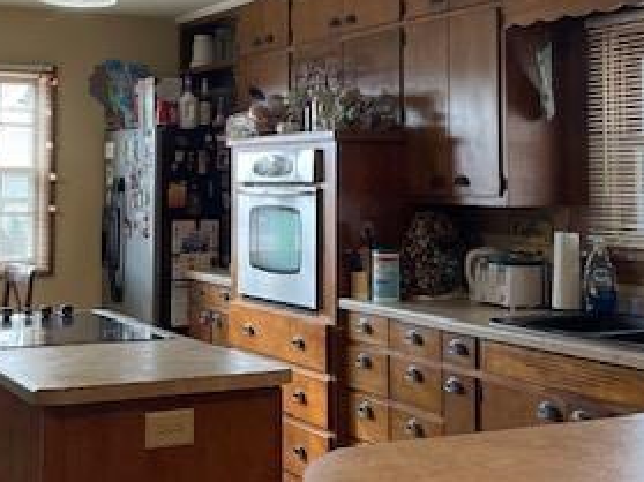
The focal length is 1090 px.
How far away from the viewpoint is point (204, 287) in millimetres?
5888

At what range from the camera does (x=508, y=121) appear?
4.20 meters

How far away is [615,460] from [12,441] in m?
1.50

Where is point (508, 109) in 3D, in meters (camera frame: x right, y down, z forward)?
(0.72, -0.51, 4.20)

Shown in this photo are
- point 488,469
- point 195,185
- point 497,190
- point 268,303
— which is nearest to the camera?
point 488,469

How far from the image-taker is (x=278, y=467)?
273cm

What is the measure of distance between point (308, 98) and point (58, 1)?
188 centimetres

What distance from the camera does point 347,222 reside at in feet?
15.1

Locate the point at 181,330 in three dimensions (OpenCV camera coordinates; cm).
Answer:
(-79, 49, 609)

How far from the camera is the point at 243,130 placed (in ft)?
17.6

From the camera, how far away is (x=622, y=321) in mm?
3999

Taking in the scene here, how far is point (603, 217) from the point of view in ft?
14.0

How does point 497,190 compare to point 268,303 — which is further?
point 268,303

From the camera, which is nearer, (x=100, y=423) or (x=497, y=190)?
(x=100, y=423)

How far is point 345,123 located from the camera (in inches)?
185

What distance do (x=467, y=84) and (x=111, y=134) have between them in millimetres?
2907

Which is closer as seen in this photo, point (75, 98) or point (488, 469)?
point (488, 469)

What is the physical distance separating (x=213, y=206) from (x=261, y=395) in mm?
3526

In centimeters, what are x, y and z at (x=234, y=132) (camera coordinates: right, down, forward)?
(-44, -55, 541)

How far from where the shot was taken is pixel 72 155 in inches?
260

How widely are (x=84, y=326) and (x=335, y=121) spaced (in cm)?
169

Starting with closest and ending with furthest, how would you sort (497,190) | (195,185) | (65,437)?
1. (65,437)
2. (497,190)
3. (195,185)

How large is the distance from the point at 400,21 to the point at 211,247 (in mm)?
1973
